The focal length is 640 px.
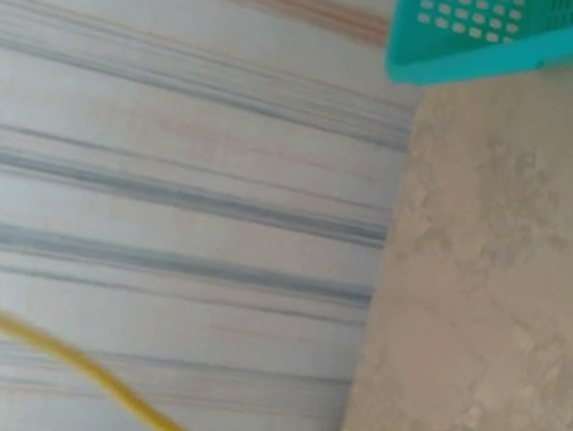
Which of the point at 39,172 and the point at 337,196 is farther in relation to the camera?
the point at 337,196

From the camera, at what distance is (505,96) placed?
500 millimetres

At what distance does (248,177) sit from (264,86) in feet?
0.32

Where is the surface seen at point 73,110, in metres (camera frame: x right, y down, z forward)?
(-0.206, -0.102, 0.652)

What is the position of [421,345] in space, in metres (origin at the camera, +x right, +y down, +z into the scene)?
(0.120, 0.116, 0.555)

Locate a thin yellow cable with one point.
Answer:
(20,336)

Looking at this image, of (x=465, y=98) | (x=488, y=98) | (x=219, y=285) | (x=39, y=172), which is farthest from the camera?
(x=219, y=285)

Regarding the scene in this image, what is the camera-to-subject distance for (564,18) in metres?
0.44

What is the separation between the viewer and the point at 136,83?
661 mm

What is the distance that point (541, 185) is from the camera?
43.4 cm

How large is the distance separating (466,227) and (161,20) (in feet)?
1.21

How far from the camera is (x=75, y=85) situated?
2.129ft

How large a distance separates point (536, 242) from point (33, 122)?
482mm

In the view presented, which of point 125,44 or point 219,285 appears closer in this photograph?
point 125,44

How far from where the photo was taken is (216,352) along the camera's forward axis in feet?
2.35

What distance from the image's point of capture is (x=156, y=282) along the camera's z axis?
2.270 ft

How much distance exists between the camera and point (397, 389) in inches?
22.98

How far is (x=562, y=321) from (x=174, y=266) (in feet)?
1.39
